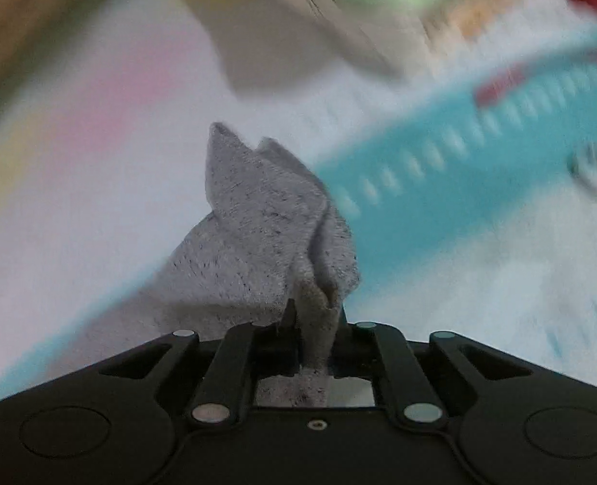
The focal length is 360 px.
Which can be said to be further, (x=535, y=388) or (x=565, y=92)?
(x=565, y=92)

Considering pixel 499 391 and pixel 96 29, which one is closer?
pixel 499 391

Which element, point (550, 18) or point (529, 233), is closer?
point (529, 233)

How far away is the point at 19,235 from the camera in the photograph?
40.6 centimetres

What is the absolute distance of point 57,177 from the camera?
1.334ft

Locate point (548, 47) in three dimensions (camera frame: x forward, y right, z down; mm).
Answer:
(208, 199, -158)

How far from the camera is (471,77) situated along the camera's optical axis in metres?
0.23

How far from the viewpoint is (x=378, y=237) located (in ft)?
0.70

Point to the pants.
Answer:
(265, 227)

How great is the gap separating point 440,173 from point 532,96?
9.7 cm

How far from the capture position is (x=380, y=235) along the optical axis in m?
0.21

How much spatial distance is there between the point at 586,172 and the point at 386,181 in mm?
135

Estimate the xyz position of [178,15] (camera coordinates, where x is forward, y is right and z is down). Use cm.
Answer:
(44.3, -18.6, -33.6)

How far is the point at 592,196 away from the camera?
0.543 ft

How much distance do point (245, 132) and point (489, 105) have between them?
193 mm

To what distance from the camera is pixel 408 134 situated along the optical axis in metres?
0.23

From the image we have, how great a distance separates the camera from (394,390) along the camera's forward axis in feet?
0.21

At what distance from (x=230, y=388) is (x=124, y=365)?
0.093 feet
